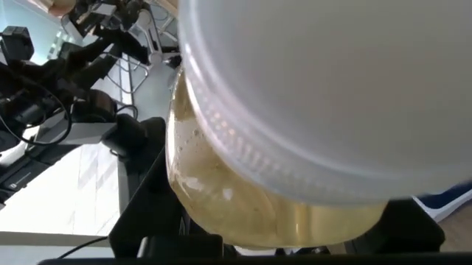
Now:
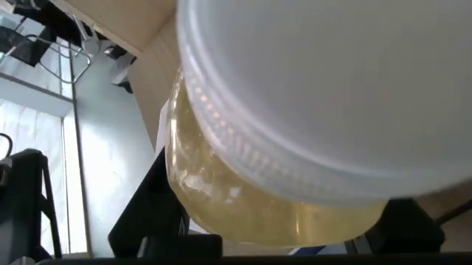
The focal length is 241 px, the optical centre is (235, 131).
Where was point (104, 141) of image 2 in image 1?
hidden
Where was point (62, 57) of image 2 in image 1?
[122, 70]
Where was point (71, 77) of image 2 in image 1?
[130, 88]
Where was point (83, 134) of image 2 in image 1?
hidden
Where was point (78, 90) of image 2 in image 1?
[136, 100]
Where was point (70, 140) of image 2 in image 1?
hidden
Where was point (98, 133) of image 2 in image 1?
hidden
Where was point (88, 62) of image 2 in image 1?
[146, 74]
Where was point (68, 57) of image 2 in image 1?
[128, 71]
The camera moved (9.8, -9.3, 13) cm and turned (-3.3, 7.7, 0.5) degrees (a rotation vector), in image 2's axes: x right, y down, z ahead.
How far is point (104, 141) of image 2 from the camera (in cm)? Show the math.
Same point in image 1: hidden, so can't triangulate
Depth ≈ 187.1 cm
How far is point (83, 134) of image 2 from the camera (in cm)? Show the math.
Same point in image 1: hidden, so can't triangulate
Depth ≈ 208.6 cm
